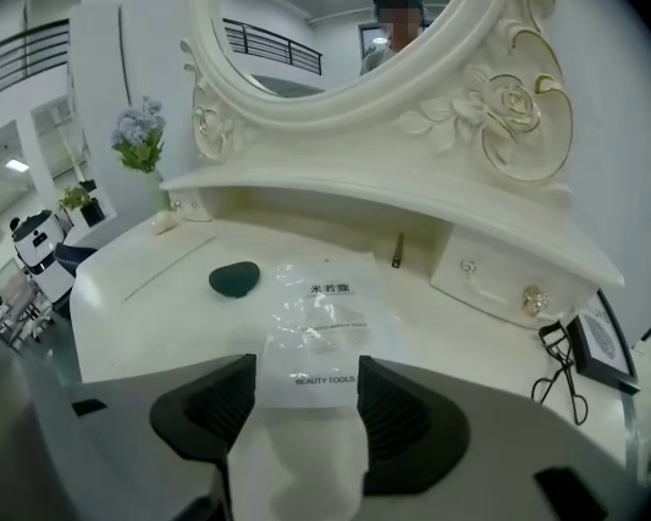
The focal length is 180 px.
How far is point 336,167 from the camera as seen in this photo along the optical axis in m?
0.232

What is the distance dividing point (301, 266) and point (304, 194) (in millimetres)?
156

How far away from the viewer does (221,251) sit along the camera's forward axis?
24.1cm

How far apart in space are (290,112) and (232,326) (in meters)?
0.296

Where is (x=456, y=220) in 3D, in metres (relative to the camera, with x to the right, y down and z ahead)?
(0.095, -0.029, 0.120)

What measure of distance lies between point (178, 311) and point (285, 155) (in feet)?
0.929

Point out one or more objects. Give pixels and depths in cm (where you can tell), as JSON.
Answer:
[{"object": "tabletop", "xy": [137, 301], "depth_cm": 16.1}, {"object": "dark round puff", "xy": [236, 280], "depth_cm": 17.8}, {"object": "lash curler", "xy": [557, 367]}, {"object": "clear packet", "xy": [319, 326]}]

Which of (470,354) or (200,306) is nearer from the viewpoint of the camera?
(470,354)

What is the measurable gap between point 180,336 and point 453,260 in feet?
0.853

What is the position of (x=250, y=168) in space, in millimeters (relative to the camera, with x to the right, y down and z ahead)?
(-119, -152, 271)

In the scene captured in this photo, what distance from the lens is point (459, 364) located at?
0.116m

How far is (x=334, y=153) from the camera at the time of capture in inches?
10.00

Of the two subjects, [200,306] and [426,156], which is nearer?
[200,306]

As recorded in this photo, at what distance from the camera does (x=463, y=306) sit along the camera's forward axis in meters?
0.157

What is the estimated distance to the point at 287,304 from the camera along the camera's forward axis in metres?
0.168

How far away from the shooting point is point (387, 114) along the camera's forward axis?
0.192 meters

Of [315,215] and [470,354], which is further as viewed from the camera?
[315,215]

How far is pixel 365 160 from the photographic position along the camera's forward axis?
239mm
